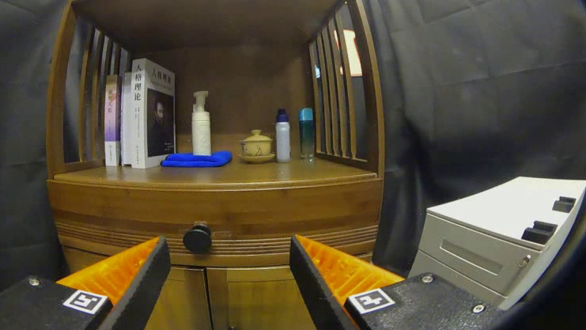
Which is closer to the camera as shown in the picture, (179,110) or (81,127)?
(81,127)

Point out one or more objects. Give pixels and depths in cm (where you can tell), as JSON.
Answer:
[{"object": "round black knob", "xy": [196, 238], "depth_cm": 29.9}, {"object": "white box", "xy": [499, 231]}, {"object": "blue cloth", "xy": [196, 159], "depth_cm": 52.5}, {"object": "countertop stand books", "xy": [142, 111], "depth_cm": 45.0}, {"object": "white pump bottle", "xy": [200, 123], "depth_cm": 56.2}, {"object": "small lidded pot", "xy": [257, 146], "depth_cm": 57.5}]

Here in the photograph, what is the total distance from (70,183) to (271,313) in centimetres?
41.1

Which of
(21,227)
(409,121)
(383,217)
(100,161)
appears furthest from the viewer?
(383,217)

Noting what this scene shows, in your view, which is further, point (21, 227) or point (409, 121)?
point (409, 121)

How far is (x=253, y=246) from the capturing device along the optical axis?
355 mm

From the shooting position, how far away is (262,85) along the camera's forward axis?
684 millimetres

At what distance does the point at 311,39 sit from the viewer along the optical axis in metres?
0.638

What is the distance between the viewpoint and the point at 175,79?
24.64 inches

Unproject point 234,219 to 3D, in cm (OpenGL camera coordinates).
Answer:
(-7.7, -8.8, -34.4)

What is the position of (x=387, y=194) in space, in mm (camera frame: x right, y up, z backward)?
(507, -188, -1315)

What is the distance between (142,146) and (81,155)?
13.4 centimetres

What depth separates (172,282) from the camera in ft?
1.104

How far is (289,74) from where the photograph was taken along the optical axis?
697 millimetres

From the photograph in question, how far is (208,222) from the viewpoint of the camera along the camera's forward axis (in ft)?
1.105

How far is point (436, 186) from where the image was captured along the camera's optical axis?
1.108 meters

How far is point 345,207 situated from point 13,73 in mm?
1171
